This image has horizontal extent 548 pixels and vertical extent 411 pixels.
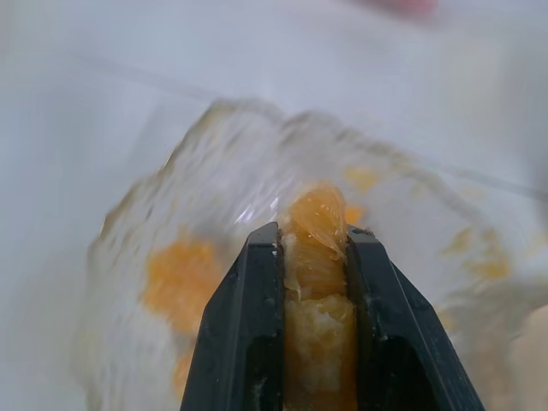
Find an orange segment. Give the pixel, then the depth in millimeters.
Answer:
[315,256], 78 millimeters

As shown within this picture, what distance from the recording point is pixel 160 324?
0.587ft

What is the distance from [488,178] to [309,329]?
27.4cm

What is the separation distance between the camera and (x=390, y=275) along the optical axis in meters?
0.068

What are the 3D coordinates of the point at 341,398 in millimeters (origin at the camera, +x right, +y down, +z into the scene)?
(13, 37, 64)

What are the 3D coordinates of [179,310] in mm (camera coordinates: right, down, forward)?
(-50, 56, 181)

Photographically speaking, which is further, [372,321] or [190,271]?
[190,271]

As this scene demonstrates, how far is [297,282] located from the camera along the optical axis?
0.240ft

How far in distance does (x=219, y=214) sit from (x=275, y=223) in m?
0.113

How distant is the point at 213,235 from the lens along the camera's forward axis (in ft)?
0.646

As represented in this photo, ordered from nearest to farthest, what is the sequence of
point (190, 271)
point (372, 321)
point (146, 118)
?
point (372, 321)
point (190, 271)
point (146, 118)

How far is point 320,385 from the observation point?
0.063 metres

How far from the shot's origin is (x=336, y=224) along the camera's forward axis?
0.085 metres

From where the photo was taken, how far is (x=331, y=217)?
0.284 ft

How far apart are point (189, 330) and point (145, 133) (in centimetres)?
12.9

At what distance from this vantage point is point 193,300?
0.603 feet

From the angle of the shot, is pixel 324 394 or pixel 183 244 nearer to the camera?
pixel 324 394

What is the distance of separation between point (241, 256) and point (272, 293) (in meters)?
0.016
